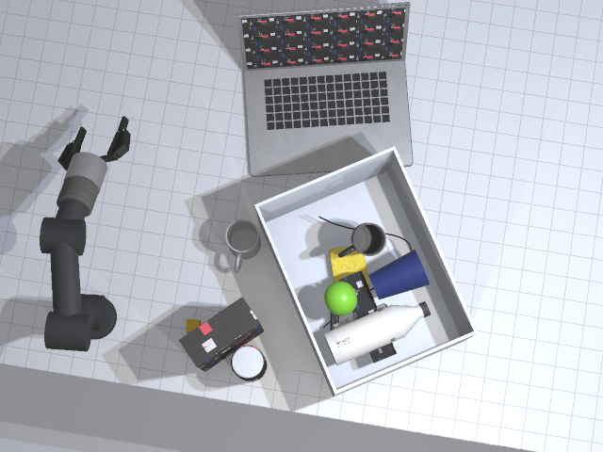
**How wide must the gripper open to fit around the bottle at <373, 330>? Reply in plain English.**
It's about 0.2 ft across.

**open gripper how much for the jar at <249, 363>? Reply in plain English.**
0.2 ft wide.

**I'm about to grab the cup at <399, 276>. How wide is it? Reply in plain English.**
0.2 ft wide.

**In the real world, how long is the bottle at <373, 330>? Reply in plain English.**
I make the bottle at <373, 330> about 0.7 ft.

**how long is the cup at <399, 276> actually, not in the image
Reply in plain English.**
It measures roughly 0.3 ft.

